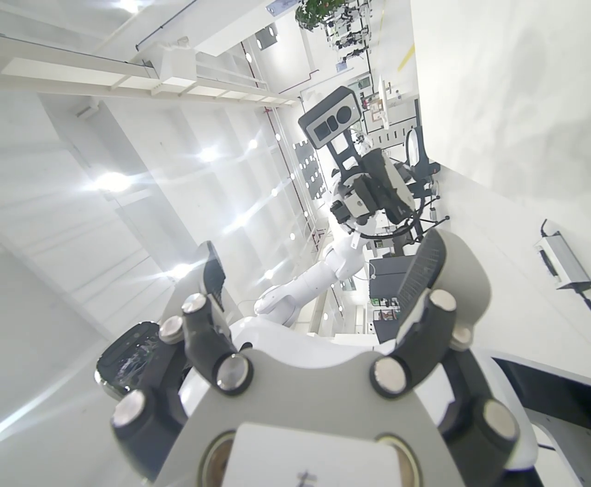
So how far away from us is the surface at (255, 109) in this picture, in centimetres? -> 639 centimetres
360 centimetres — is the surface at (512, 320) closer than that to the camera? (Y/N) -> Y
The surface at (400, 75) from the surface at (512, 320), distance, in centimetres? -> 397 centimetres
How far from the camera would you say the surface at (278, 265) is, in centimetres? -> 618 centimetres
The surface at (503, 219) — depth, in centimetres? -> 149 centimetres
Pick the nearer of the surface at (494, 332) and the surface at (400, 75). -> the surface at (494, 332)
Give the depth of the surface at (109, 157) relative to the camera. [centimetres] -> 310 centimetres
